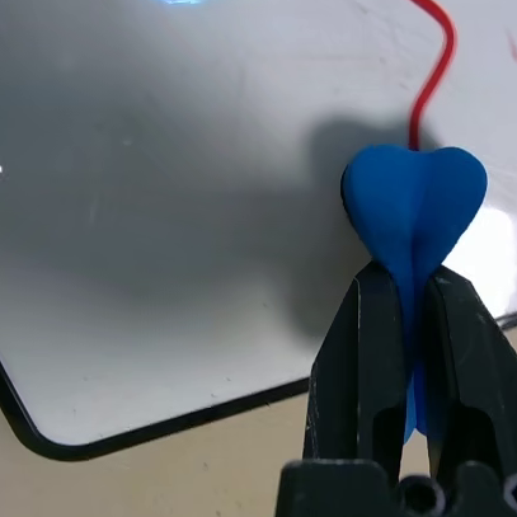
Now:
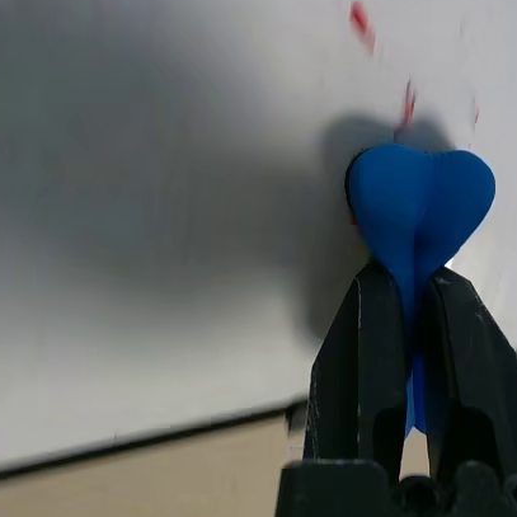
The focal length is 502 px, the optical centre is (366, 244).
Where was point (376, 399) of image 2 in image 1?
on the gripper
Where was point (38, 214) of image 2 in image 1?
[157, 218]
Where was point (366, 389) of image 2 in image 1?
on the gripper
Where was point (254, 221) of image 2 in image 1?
[326, 209]
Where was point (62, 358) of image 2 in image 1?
[182, 339]
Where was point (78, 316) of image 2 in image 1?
[191, 302]
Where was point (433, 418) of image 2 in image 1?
on the gripper
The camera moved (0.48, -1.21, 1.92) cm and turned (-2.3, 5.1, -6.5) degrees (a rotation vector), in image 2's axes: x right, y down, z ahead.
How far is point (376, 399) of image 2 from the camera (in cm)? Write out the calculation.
Same point in image 1: it moves with the camera, so can't triangulate
Depth ≈ 8.0 cm
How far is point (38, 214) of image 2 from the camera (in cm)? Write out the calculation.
Same point in image 1: (157, 218)
Lens distortion: small
Without the rotation = (157, 218) rotated by (2.3, -5.1, 6.5) degrees = (107, 169)
Disparity in x = 107 - 38 = 69 px
Pixels from centre = 107 - 366 = -259 px
Depth = (focal length · move right - pixels from centre · move ahead) / disparity = (502 · 0.48 - (-259) · 1.92) / 69 = (240.96 - (-497.28)) / 69 = 738.24 / 69 = 10.7 cm
